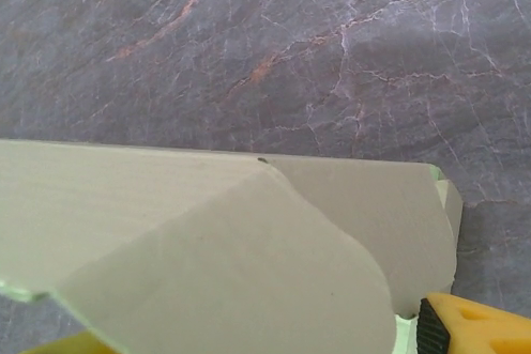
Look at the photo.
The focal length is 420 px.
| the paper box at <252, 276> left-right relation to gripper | left |
